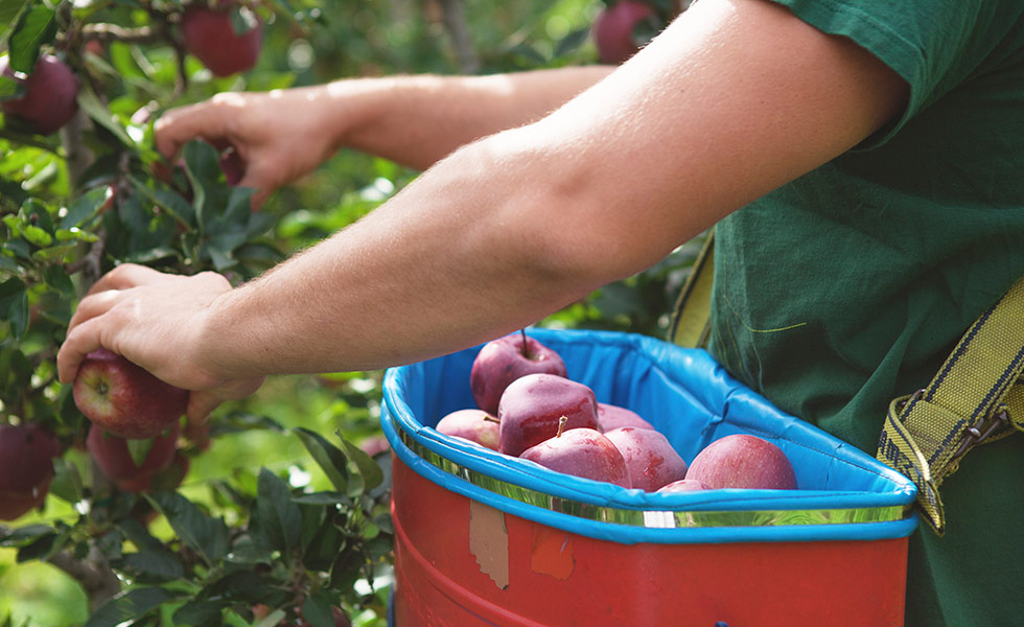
How long is the red apple near <125, 396>? -> 8.2 centimetres
